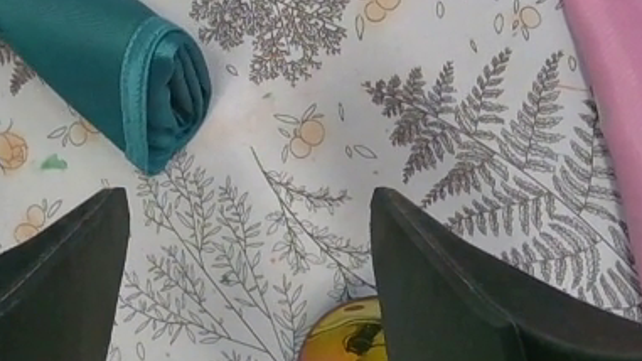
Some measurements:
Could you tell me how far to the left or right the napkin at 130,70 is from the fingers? 1.5 in left
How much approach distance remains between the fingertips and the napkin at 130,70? about 2.6 in
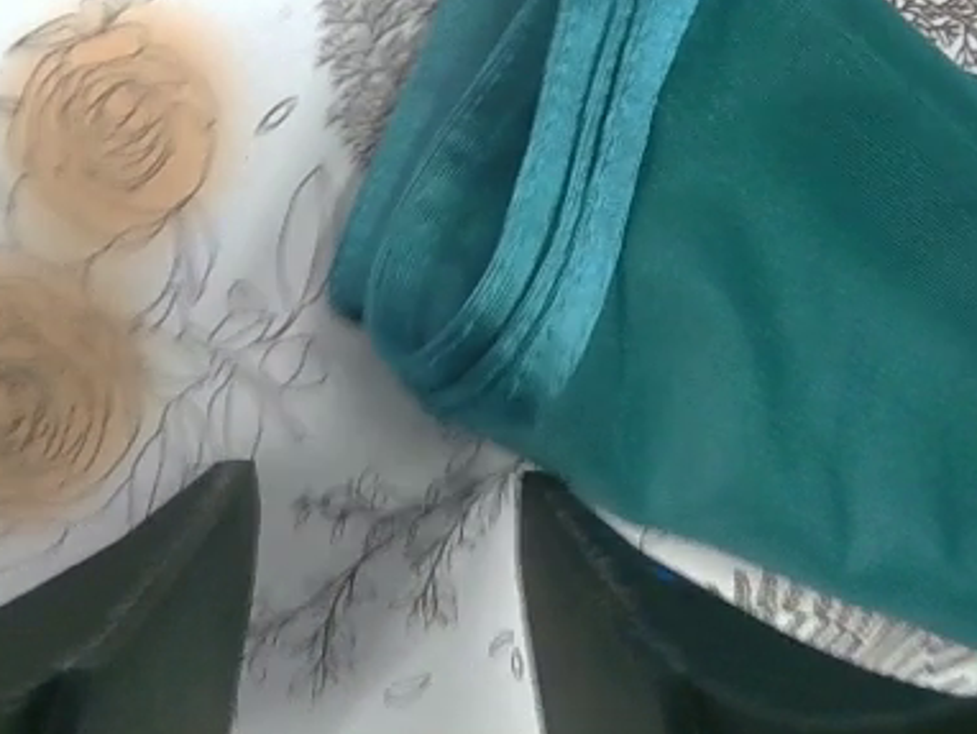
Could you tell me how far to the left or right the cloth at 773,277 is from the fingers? 2.2 in right
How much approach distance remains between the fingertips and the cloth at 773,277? about 0.8 in
